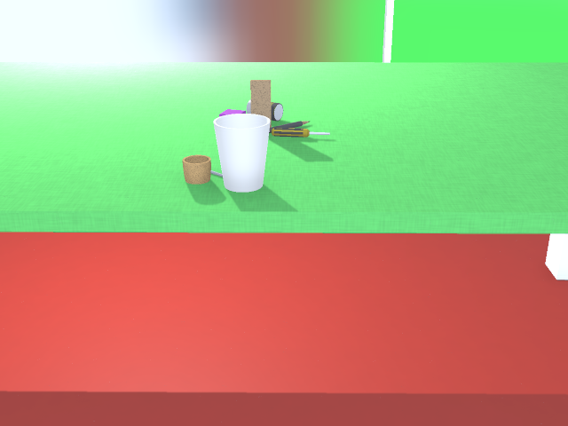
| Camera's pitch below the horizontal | 23 degrees |
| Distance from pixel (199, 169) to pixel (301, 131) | 26.5 cm |
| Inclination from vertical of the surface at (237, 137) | 7 degrees |
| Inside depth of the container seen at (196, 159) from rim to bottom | 2.7 cm |
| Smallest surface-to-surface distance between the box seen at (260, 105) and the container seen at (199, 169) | 23.9 cm |
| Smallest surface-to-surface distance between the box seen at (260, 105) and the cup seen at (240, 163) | 23.4 cm |
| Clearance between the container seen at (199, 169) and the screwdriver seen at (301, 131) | 21.1 cm |
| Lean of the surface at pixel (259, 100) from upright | 0 degrees |
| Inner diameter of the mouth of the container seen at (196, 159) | 3.4 cm |
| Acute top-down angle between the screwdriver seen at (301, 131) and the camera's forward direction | 82 degrees |
